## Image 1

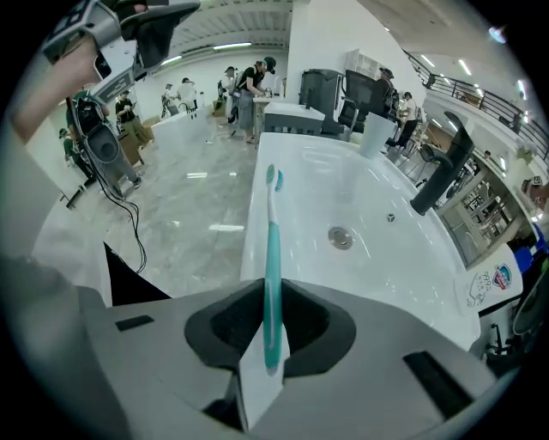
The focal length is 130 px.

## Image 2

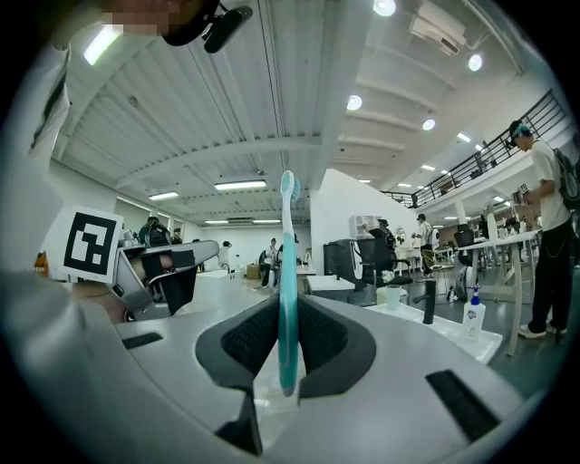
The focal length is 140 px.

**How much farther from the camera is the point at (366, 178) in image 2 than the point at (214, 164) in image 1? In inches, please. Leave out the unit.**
208.3

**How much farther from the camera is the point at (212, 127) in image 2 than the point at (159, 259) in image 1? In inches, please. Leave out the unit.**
30.2

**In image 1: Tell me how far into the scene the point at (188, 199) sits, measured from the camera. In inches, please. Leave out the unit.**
46.8

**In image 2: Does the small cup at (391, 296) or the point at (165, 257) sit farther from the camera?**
small cup at (391, 296)

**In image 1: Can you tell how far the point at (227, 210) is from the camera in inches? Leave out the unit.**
45.0

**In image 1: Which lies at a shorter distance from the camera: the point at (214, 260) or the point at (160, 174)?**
point at (214, 260)

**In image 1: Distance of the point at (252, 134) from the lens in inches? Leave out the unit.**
80.8

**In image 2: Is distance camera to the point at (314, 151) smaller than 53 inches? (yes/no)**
no

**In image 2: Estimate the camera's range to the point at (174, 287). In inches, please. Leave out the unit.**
5.8

